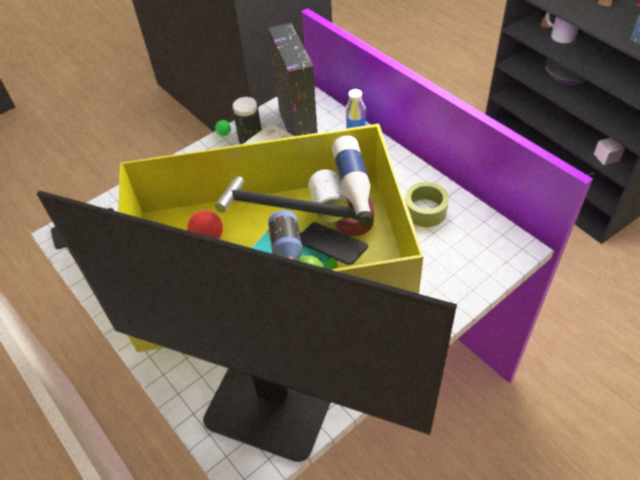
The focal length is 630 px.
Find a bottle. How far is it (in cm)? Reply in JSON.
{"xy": [353, 176], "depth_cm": 136.0}
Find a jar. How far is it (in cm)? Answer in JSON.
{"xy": [246, 119], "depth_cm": 161.8}
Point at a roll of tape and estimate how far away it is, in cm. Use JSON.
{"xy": [427, 194], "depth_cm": 153.2}
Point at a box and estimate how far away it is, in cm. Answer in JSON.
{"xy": [293, 81], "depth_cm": 149.0}
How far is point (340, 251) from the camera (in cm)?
134.9
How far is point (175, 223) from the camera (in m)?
1.536
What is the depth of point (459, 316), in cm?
133.0
